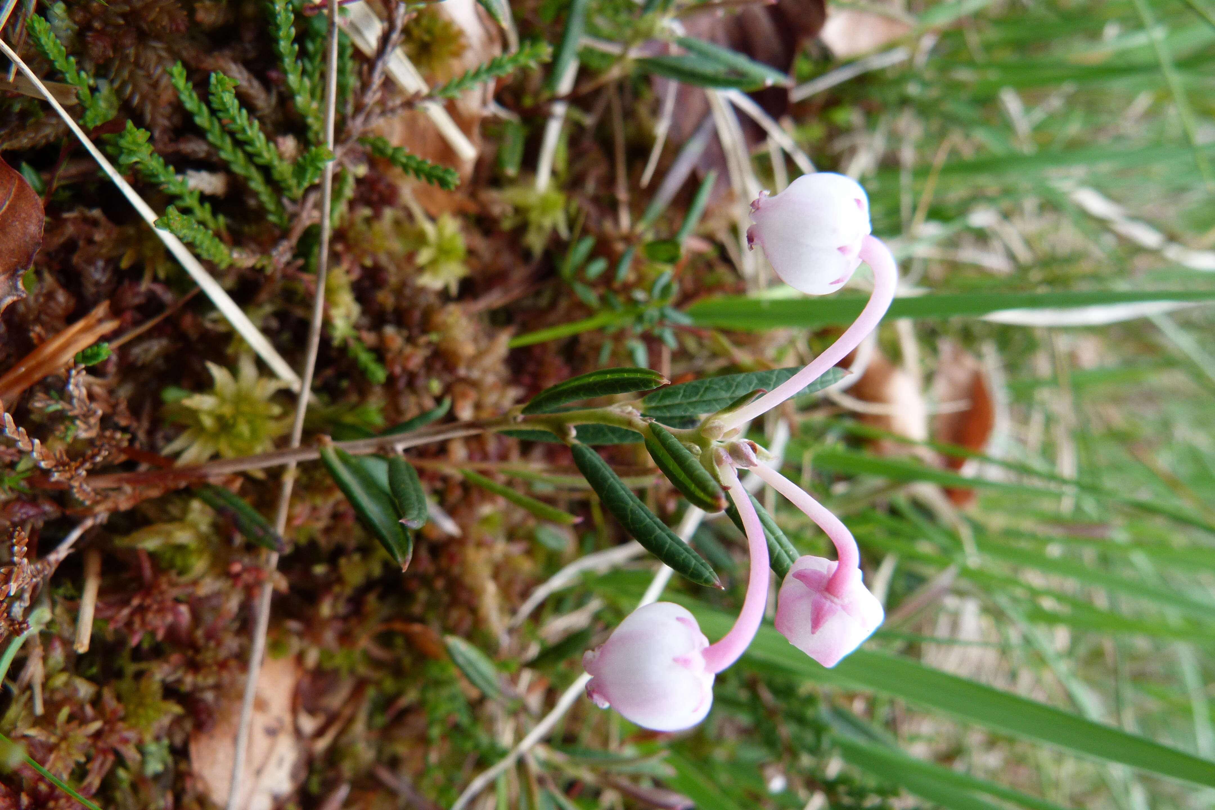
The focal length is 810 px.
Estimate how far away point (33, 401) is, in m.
0.051
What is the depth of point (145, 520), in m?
0.060
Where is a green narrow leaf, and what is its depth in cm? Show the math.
Location: (722, 391)
Endpoints: (642, 406), (843, 372)
Size in pixels = √((843 − 642)² + (406 − 372)²) = 204 px
True size ≈ 1.3 cm
Depth = focal length × true size / size in pixels = 810 × 1.3 / 204 = 5.2 cm
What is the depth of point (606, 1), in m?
0.074
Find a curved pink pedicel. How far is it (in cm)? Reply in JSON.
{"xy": [753, 583], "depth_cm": 4.0}
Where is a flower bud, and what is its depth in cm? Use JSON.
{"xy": [653, 669], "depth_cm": 3.8}
